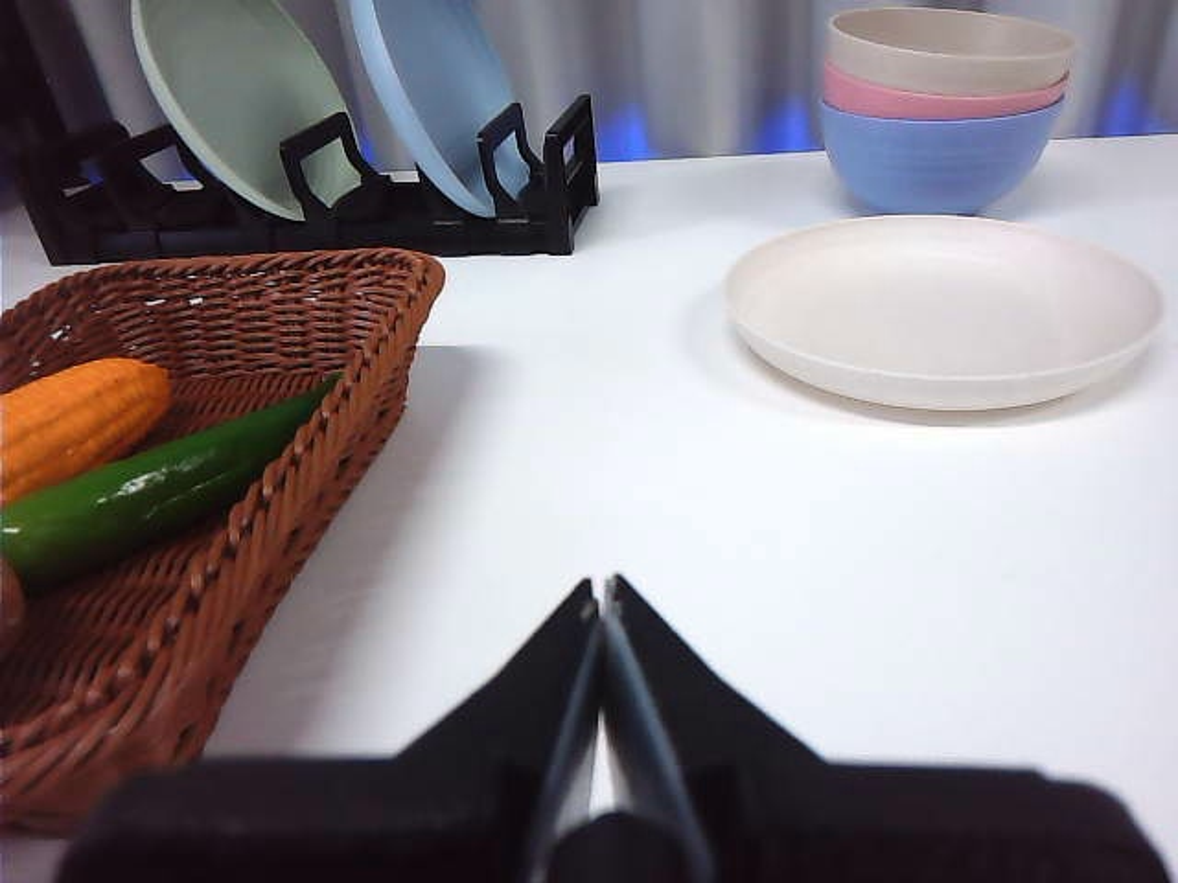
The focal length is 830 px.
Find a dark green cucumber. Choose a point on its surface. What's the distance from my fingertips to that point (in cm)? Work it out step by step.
Where the fingertips would meet: pixel (610, 638), depth ≈ 12.3 cm
Dark green cucumber: pixel (157, 486), depth ≈ 29.4 cm
Ahead = object depth - fingertip depth = 29.4 - 12.3 = 17.1 cm
Right of the fingertips ≈ -15.8 cm
Down from the fingertips ≈ -1.3 cm
Total distance = √(ahead² + right² + down²) = √(17.1² + (-15.8)² + (-1.3)²) = 23.3 cm
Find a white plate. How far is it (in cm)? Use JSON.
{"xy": [943, 309], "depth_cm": 44.1}
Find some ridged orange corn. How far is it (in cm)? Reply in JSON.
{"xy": [74, 424], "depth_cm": 31.6}
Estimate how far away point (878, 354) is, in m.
0.409
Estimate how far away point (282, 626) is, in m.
0.286
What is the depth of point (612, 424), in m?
0.383
